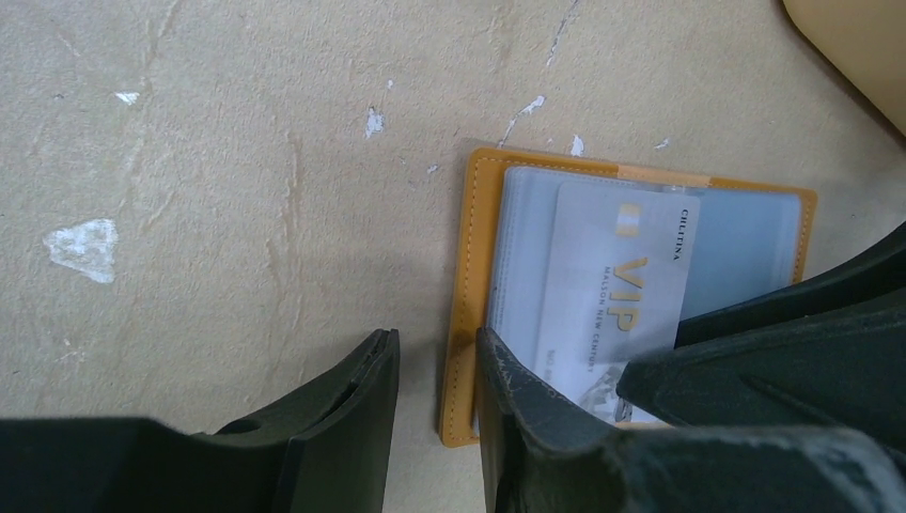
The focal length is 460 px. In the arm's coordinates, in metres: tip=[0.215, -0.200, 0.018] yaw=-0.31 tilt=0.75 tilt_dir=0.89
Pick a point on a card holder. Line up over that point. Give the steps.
Card holder: at (768, 239)
Where the gripper would land: (428, 330)
Error right in the image ≈ 0.136 m
Error up in the image ≈ 0.029 m
Image right, in the arm's axes = (cos(yaw), sin(yaw)) = (cos(-0.31), sin(-0.31)) = (0.952, -0.305)
Image up, in the arm's axes = (-sin(yaw), cos(yaw)) = (0.305, 0.952)
Move = error right × image right + error up × image up = 0.136 × (0.952, -0.305) + 0.029 × (0.305, 0.952) = (0.138, -0.014) m
Goal = tip + move = (0.215, -0.200) + (0.138, -0.014) = (0.353, -0.214) m
Length of the move = √(0.138² + (-0.014)²) = 0.139 m
Lined up before moving (within 0.02 m)? 0.139 ≥ 0.02, so no
